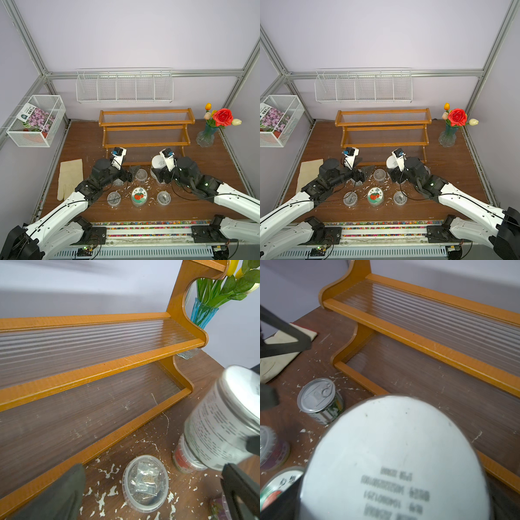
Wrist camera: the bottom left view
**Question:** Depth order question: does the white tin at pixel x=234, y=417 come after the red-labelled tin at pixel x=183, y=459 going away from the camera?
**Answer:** No.

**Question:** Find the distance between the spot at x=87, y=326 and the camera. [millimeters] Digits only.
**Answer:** 278

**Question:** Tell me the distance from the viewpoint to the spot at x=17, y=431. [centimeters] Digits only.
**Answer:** 29.1

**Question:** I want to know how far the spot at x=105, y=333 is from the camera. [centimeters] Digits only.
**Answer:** 27.8

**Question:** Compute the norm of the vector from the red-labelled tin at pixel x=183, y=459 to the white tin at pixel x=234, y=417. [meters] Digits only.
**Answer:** 0.163

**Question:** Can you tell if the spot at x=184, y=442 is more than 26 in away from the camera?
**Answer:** No.

